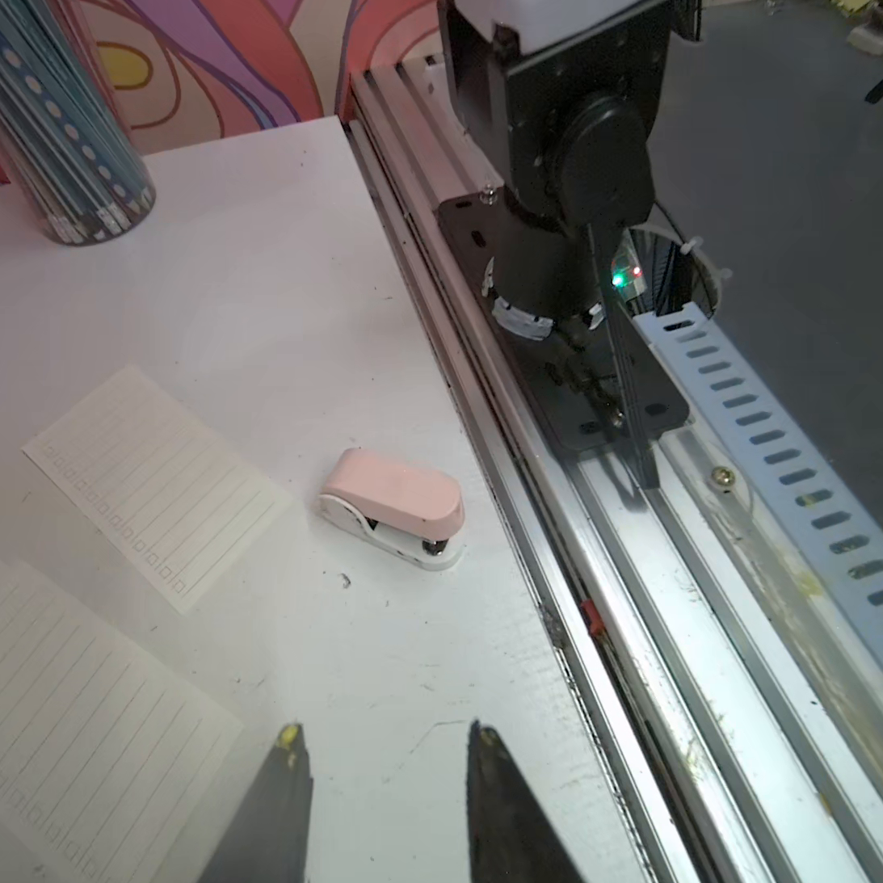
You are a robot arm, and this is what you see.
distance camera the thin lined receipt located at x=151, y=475 It's roughly 276 millimeters from the lens.
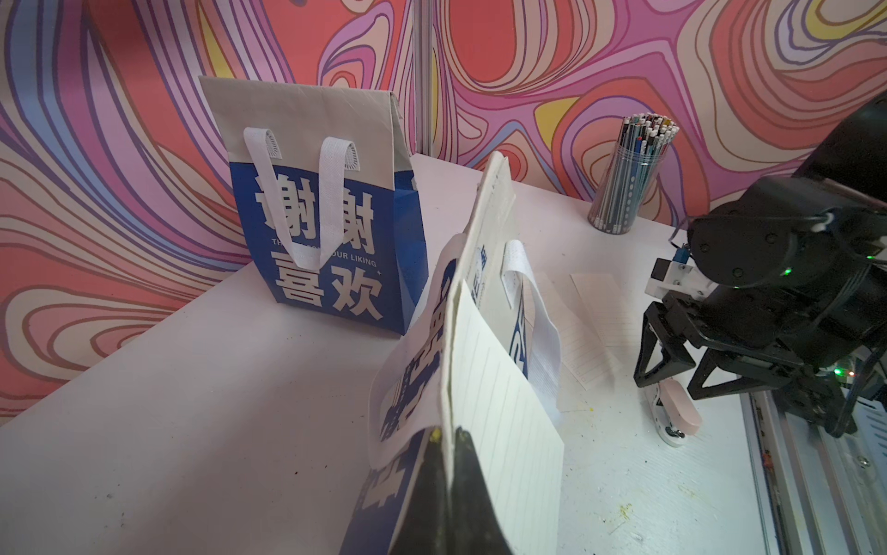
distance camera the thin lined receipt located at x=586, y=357 It's roughly 410 millimeters from the lens.
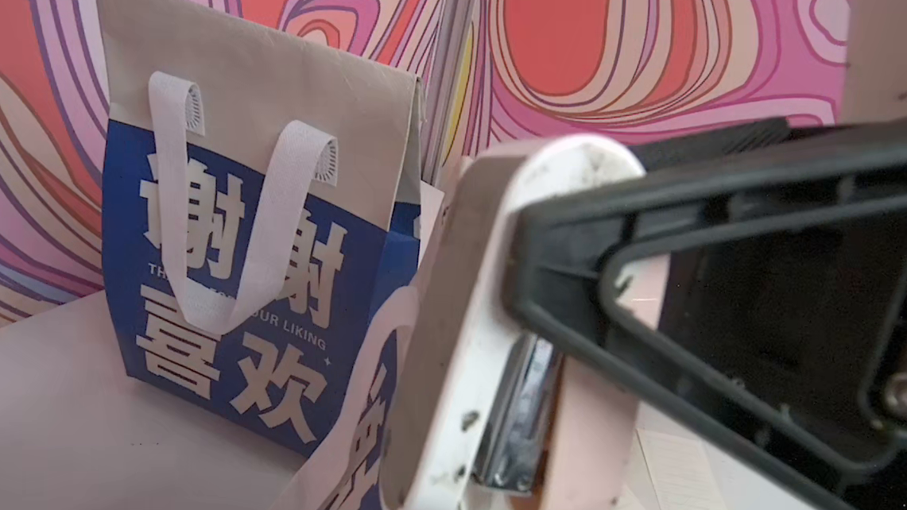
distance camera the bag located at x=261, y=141 It's roughly 307 millimeters from the lens.
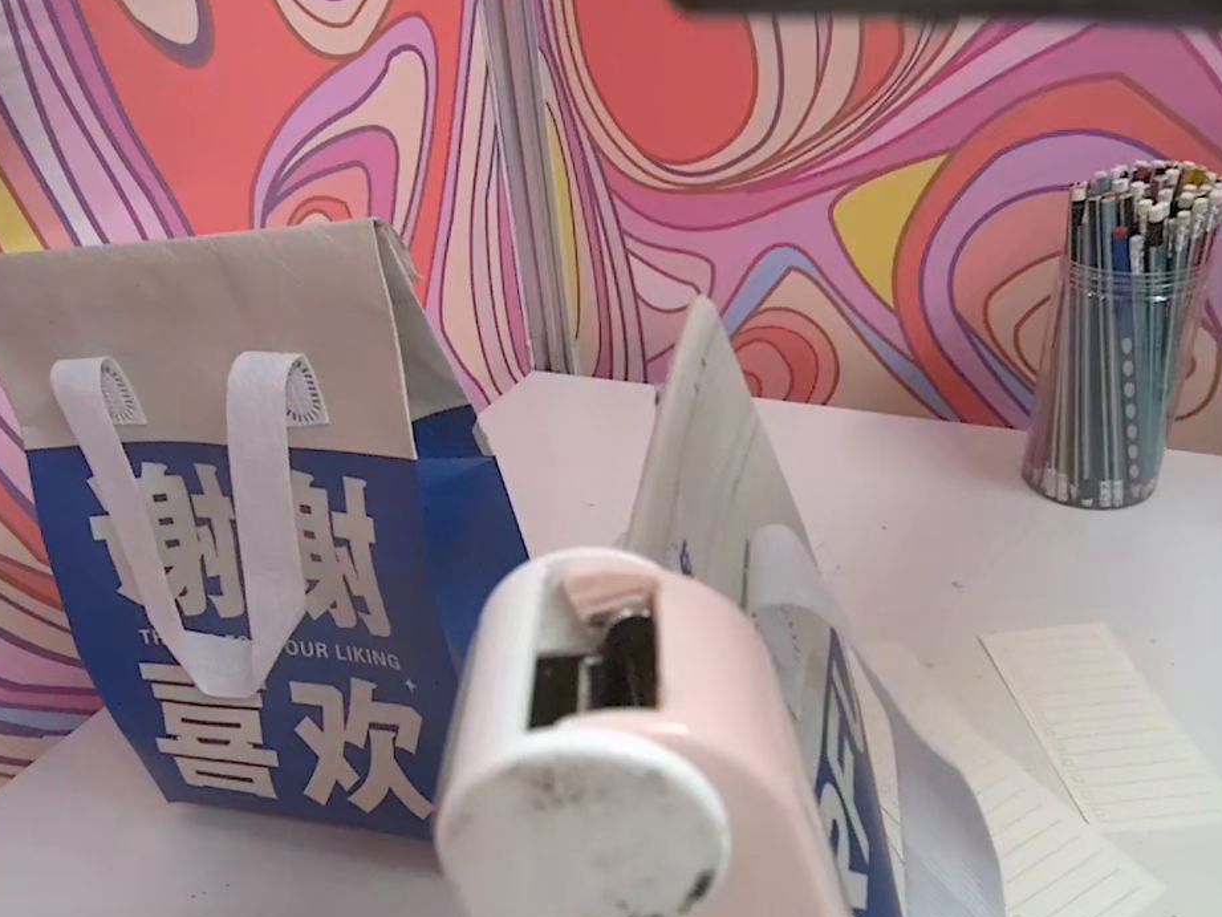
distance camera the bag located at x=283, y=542 It's roughly 343 millimeters from the lens.
